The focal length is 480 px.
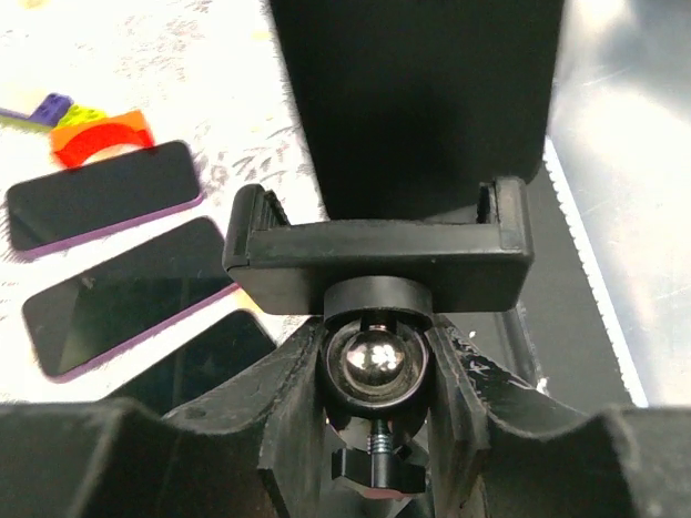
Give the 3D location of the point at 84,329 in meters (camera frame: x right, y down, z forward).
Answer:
(-0.180, 0.050, 0.348)

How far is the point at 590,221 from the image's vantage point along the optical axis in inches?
14.68

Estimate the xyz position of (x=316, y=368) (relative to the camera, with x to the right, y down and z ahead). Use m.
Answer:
(-0.006, 0.023, 0.100)

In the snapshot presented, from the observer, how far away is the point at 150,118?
455 millimetres

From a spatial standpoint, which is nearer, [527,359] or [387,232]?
[387,232]

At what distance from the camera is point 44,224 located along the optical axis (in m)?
0.393

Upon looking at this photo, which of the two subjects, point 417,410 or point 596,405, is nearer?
point 417,410

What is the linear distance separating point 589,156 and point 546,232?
0.097 metres

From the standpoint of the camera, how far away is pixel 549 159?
1.329 feet

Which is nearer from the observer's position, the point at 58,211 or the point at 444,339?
the point at 444,339

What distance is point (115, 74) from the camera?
0.486 metres

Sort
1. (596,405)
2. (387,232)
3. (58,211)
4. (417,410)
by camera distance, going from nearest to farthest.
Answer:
(417,410), (387,232), (596,405), (58,211)

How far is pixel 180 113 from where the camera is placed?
0.457 metres

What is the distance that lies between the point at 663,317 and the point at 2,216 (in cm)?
52.3

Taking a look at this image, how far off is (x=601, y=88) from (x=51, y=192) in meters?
0.502

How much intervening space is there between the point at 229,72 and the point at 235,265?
1.393 feet

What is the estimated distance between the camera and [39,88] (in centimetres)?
43.8

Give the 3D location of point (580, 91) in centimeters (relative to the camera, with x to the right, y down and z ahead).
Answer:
(22.9, -16.3, 44.3)

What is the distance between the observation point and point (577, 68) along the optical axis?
0.458 metres

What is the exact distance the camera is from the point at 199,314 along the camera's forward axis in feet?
1.171

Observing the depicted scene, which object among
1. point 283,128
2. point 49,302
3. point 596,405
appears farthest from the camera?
point 283,128

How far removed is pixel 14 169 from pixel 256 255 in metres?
0.425
